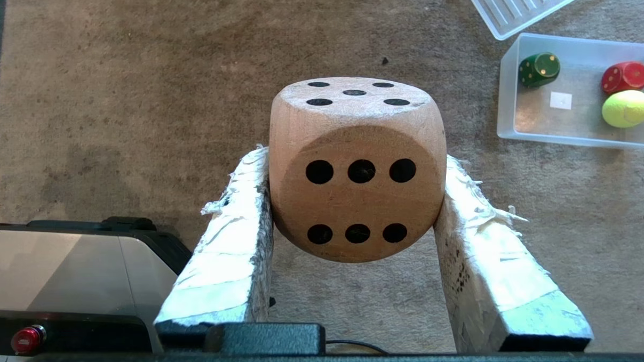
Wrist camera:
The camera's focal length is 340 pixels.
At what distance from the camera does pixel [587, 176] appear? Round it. 66cm
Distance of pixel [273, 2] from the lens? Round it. 68cm
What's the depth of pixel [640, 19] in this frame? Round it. 68cm
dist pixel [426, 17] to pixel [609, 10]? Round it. 36cm
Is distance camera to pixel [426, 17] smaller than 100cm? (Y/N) Y
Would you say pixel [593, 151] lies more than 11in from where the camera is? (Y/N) Y
